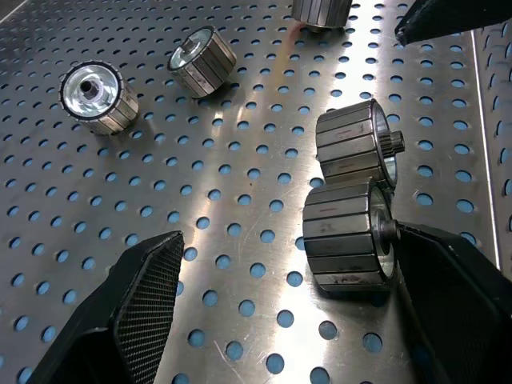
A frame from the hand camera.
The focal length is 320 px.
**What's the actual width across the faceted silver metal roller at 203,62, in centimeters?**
3.7

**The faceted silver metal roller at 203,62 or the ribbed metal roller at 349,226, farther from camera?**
faceted silver metal roller

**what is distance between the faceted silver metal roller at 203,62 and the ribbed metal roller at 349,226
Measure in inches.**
5.1

